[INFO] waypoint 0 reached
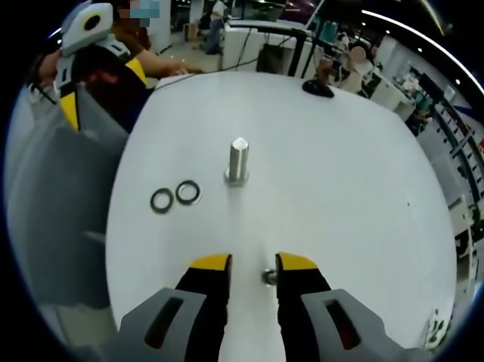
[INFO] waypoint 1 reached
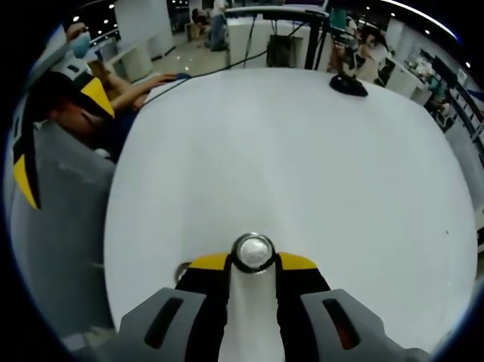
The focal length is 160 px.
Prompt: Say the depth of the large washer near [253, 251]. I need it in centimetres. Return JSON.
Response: {"answer_cm": 7.8}

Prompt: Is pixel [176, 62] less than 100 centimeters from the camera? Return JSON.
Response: {"answer": false}

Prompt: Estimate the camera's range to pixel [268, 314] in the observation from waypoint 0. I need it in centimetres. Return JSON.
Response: {"answer_cm": 13.6}

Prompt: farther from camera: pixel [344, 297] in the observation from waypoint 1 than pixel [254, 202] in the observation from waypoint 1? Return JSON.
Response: {"answer": false}

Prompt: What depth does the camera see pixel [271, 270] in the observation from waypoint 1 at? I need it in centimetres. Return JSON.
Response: {"answer_cm": 12.9}

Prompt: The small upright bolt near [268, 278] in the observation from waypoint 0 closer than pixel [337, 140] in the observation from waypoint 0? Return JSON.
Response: {"answer": true}

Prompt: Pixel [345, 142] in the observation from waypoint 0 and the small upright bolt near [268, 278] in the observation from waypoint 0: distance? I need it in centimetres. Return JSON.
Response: {"answer_cm": 30.7}

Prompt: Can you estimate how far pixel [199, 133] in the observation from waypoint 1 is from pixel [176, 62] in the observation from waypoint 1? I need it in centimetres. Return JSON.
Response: {"answer_cm": 362.1}

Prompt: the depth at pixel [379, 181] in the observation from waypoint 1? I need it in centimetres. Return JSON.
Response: {"answer_cm": 16.8}

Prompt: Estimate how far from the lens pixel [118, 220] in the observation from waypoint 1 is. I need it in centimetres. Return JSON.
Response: {"answer_cm": 15.2}

